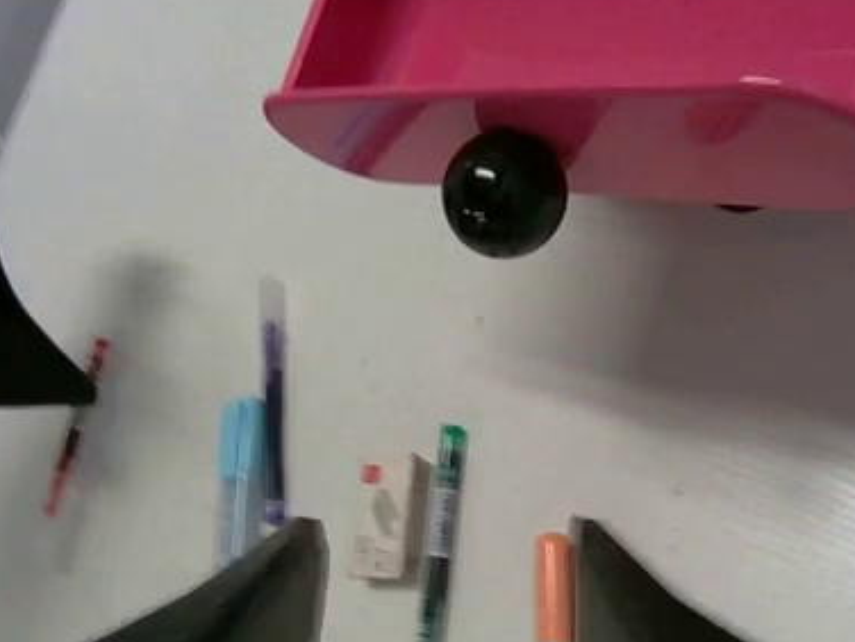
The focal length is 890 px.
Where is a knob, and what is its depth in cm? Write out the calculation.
Pixel: (508, 176)
Edges: (505, 130), (505, 256)
Size in pixels = 256 - 130 = 126 px
Real size ≈ 2.9 cm
Distance from the camera = focal length × real size / size in pixels = 890 × 2.9 / 126 = 20.5 cm
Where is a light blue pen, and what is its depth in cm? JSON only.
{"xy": [244, 420], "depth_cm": 47.0}
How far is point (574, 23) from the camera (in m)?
0.245
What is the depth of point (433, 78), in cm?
27.2
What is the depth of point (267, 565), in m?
0.117
